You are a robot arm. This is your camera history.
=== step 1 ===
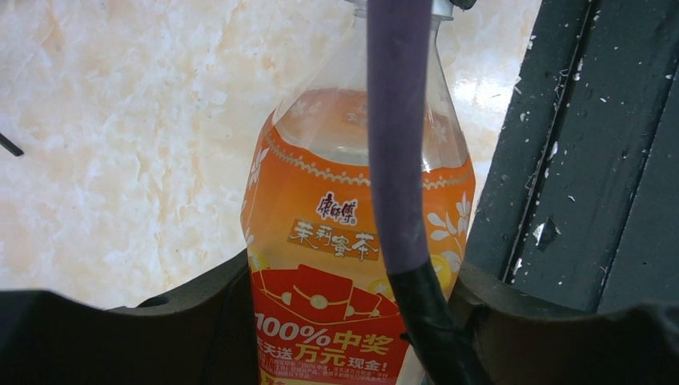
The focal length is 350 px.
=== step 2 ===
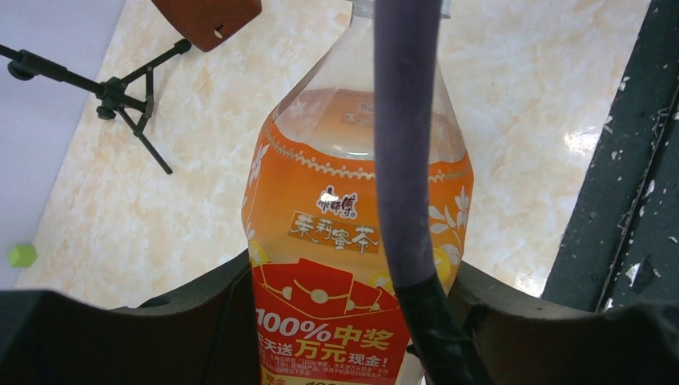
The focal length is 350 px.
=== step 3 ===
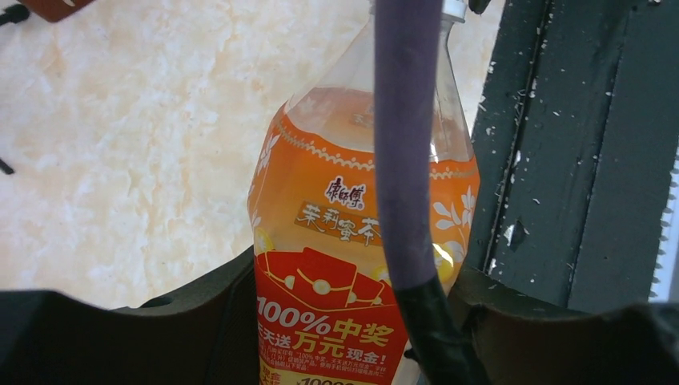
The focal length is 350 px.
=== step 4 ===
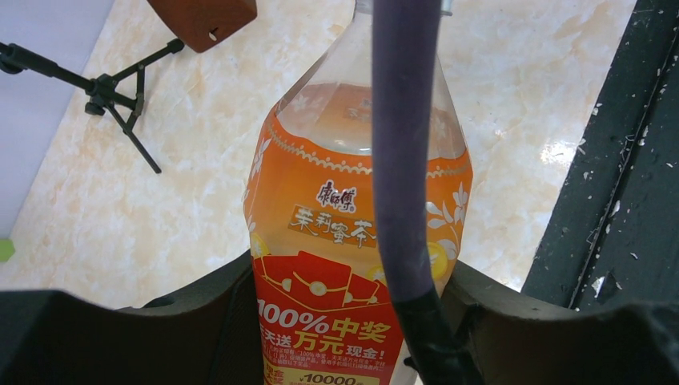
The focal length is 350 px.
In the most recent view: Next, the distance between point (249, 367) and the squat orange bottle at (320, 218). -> 2 in
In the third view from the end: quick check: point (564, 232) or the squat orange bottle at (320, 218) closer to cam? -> the squat orange bottle at (320, 218)
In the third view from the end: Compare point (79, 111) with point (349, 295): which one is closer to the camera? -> point (349, 295)
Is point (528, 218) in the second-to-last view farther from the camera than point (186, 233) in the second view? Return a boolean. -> false
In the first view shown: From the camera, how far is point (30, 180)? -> 14 in
